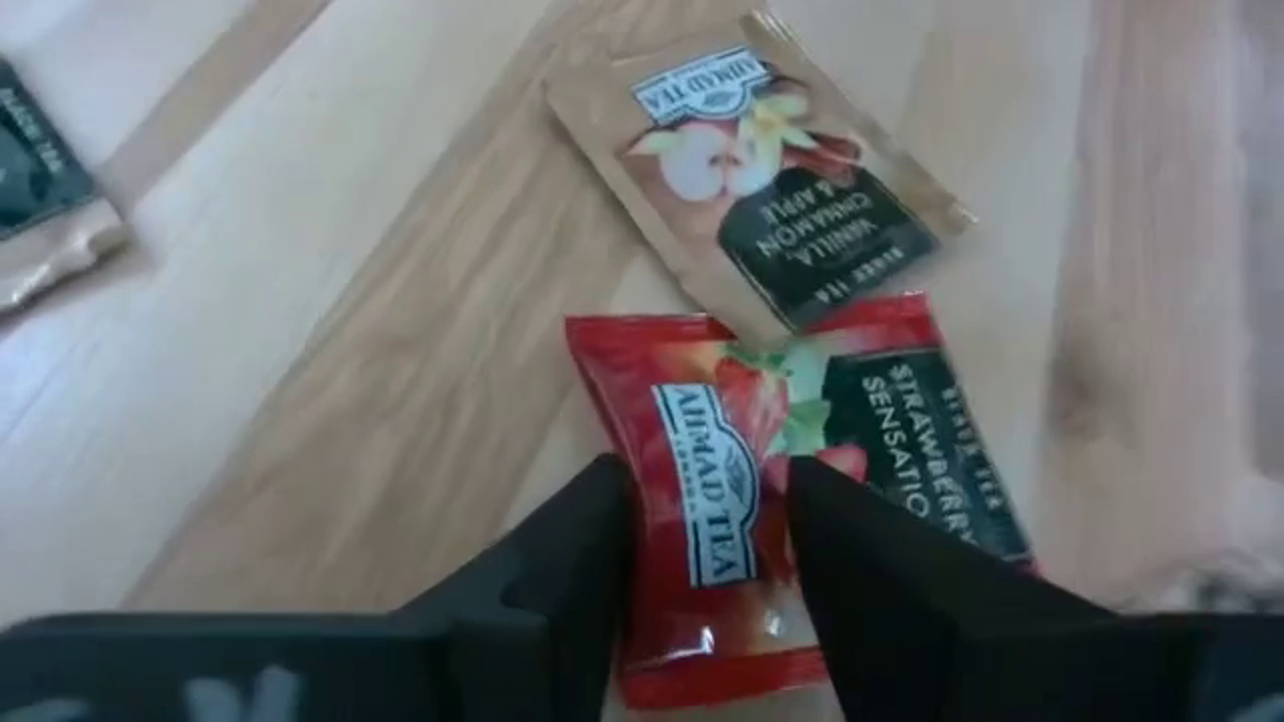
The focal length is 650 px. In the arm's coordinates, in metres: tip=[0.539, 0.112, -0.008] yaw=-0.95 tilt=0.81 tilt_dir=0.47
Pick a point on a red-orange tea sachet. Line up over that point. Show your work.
Red-orange tea sachet: at (701, 452)
Going straight down, the gripper lands at: (705, 476)
Error right in the picture ≈ -0.003 m
Error up in the picture ≈ 0.001 m
Picture right, in the arm's axes = (cos(yaw), sin(yaw)) = (cos(-0.95), sin(-0.95)) = (0.582, -0.813)
Picture up, in the arm's axes = (-sin(yaw), cos(yaw)) = (0.813, 0.582)
Move = error right · picture right + error up · picture up = -0.003 · (0.582, -0.813) + 0.001 · (0.813, 0.582) = (-0.001, 0.003) m
Target = tip + move = (0.539, 0.112) + (-0.001, 0.003) = (0.538, 0.115) m
Length of the move = √((-0.001)² + 0.003²) = 0.003 m
Lined up before moving (within 0.02 m)? 0.003 < 0.02, so yes
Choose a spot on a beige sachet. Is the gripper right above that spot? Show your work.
Beige sachet: at (753, 171)
Going straight down, the gripper lands at: (705, 476)
Error right in the picture ≈ 0.013 m
Error up in the picture ≈ 0.068 m
Picture right, in the arm's axes = (cos(yaw), sin(yaw)) = (cos(-0.95), sin(-0.95)) = (0.582, -0.813)
Picture up, in the arm's axes = (-sin(yaw), cos(yaw)) = (0.813, 0.582)
Move = error right · picture right + error up · picture up = 0.013 · (0.582, -0.813) + 0.068 · (0.813, 0.582) = (0.063, 0.029) m
Target = tip + move = (0.539, 0.112) + (0.063, 0.029) = (0.602, 0.141) m
Length of the move = √(0.063² + 0.029²) = 0.069 m
Lined up (within 0.02 m)? 0.069 ≥ 0.02, so no
